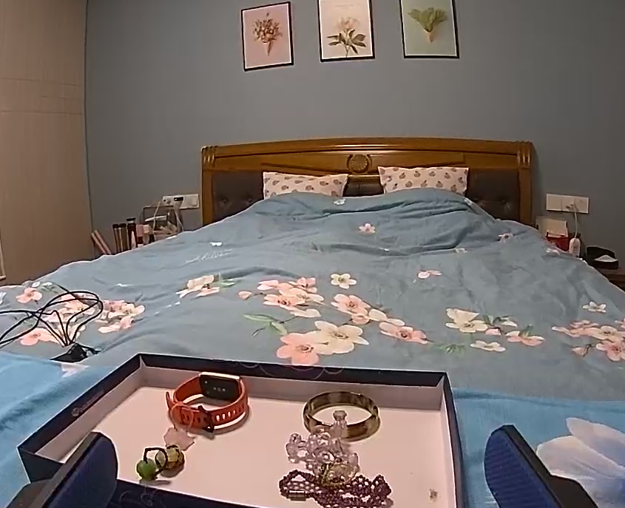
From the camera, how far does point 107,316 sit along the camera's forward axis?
0.966 m

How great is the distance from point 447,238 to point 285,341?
1.214 m

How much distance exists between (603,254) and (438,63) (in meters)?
1.337

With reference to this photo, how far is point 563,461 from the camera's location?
271 mm

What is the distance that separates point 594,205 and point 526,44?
0.926m

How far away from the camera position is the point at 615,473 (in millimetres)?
246

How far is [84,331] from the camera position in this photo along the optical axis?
2.827 feet

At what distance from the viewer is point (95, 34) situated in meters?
2.648

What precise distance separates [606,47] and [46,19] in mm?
3313

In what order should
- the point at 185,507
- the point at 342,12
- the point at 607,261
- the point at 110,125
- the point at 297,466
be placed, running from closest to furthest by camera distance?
the point at 185,507 → the point at 297,466 → the point at 607,261 → the point at 342,12 → the point at 110,125

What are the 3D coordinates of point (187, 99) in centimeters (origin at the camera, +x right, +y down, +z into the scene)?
(-74.2, -95.2, 257.7)

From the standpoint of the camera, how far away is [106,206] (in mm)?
2861

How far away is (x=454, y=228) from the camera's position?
5.818ft

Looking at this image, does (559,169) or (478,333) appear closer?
(478,333)

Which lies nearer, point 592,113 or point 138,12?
point 592,113

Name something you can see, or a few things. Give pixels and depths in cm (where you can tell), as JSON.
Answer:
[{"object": "orange watch", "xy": [209, 401]}, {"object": "bangle", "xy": [341, 415]}, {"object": "bed", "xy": [370, 271], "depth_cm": 110.5}]

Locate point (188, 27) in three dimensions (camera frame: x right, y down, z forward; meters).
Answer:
(-0.743, -1.418, 2.490)

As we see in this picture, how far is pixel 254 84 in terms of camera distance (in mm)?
2466
